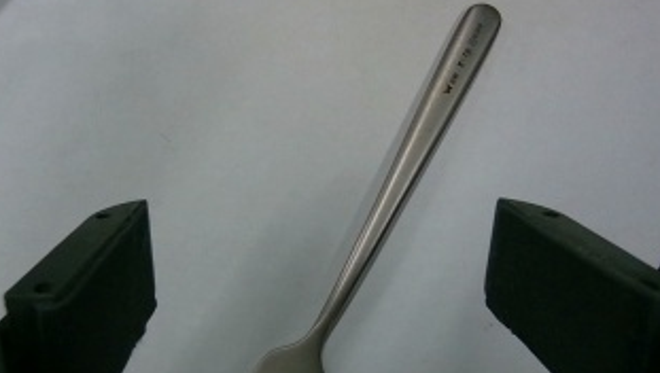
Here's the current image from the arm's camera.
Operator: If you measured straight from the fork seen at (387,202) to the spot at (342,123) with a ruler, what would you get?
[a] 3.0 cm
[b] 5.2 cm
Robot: a
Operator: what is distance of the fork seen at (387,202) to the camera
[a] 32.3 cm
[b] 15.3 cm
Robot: b
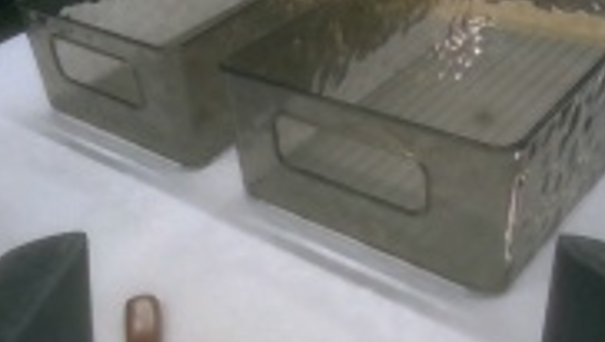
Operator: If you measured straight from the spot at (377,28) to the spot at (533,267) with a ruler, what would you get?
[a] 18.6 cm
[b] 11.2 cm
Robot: a
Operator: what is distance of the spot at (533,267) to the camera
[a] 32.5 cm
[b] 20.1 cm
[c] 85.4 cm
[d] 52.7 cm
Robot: a
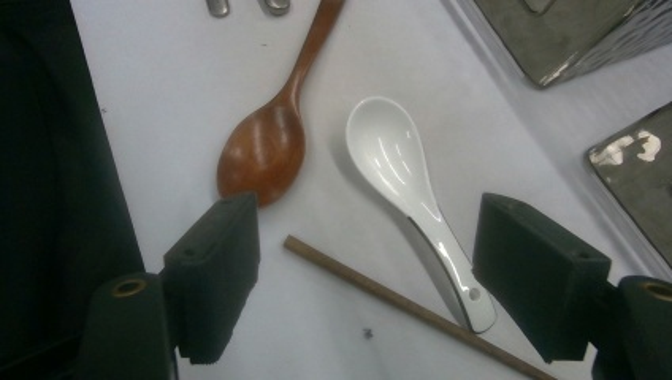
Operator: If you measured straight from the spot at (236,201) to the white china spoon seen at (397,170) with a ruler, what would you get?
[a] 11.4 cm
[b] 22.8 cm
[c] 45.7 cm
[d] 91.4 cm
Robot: a
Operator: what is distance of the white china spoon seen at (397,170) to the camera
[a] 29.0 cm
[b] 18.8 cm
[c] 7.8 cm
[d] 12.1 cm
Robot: b
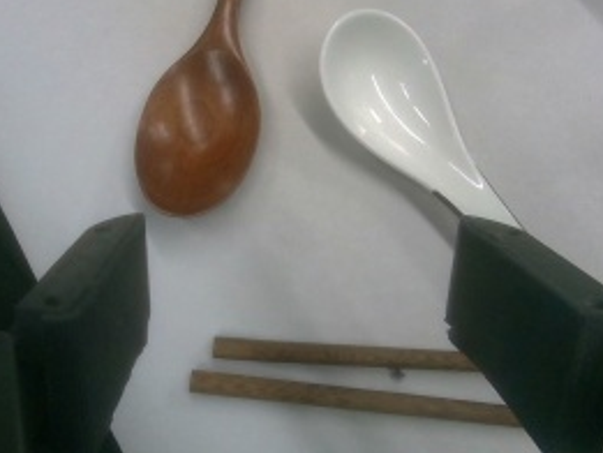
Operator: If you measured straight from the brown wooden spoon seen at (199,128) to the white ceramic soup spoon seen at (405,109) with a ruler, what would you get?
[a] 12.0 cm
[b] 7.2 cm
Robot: b
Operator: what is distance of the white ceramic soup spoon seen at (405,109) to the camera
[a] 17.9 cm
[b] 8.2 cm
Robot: a
